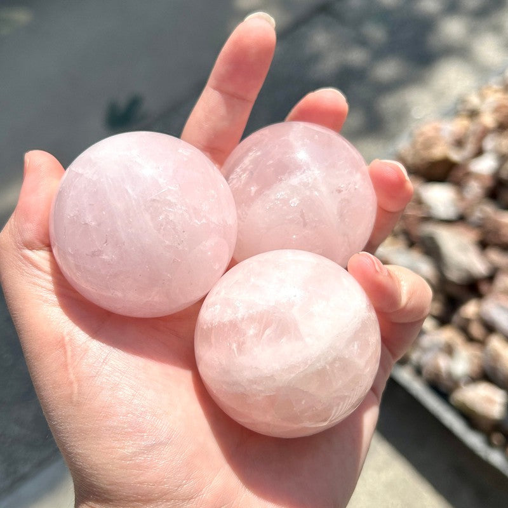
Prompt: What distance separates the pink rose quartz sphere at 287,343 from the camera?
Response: 249 millimetres, roughly.

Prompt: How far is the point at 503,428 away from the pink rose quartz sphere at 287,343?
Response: Close to 142 millimetres.

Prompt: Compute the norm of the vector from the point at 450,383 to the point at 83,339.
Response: Estimated: 166 millimetres.

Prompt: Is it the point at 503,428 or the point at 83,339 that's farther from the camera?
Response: The point at 503,428 sits farther back.

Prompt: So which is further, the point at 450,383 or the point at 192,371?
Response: The point at 450,383, it's more distant.

